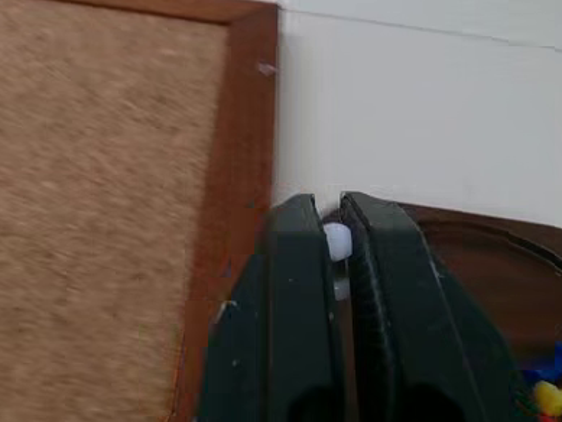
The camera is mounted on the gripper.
In camera coordinates, the point at (434, 275) has a depth of 7.2cm.
The estimated distance from the point at (464, 217) to the dark brown tray seen at (509, 262) is 1.7cm.
Between the point at (119, 33) and the point at (187, 276), the distance is 9.7cm.
